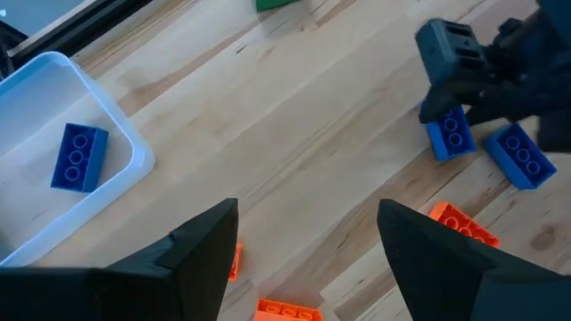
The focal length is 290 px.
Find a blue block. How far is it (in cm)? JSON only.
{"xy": [84, 141], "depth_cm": 28.4}
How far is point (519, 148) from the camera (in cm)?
29.6
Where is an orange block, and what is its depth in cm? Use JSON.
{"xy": [447, 214], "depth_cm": 28.3}
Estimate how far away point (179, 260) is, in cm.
6.1
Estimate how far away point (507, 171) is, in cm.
30.2
